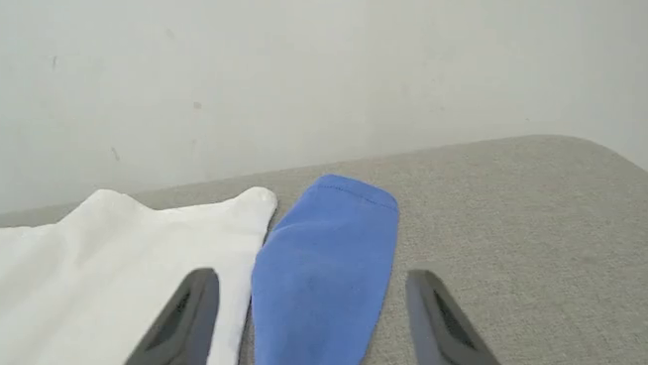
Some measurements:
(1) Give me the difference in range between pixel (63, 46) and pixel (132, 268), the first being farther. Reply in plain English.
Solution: In this image, pixel (63, 46) is behind pixel (132, 268) by roughly 0.226 m.
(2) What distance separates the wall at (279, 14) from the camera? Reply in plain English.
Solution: Along the camera's viewing axis, the wall at (279, 14) is 0.592 m out.
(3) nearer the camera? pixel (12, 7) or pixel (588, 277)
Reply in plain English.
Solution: Pixel (12, 7) and pixel (588, 277) differ in depth, and the closer of them is pixel (588, 277).
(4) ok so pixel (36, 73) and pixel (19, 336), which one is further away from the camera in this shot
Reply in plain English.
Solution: Between pixel (19, 336) and pixel (36, 73), the one that lies farther from the camera is pixel (36, 73).
